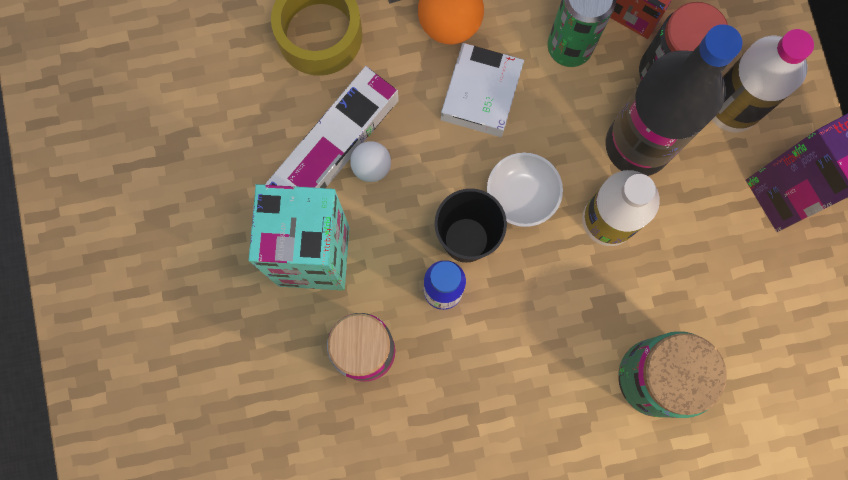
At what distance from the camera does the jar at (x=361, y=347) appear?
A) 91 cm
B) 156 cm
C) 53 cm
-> A
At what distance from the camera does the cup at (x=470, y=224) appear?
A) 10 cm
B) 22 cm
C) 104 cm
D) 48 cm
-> C
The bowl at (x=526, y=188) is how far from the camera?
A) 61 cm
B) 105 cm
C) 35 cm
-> B
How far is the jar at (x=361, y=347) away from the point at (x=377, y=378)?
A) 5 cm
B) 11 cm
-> B
